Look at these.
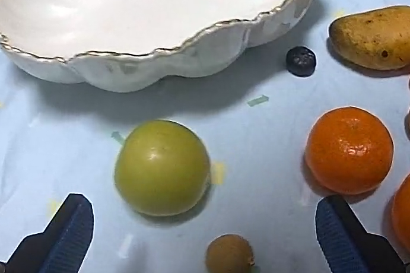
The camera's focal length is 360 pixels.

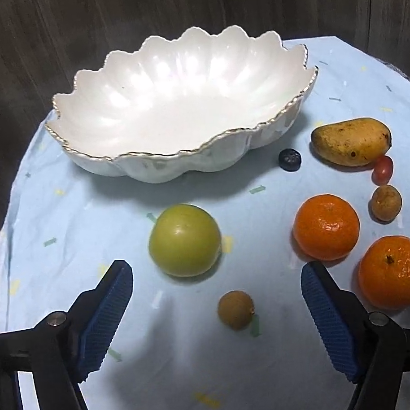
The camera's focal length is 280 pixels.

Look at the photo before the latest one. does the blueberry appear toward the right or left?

right

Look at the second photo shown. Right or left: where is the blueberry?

right

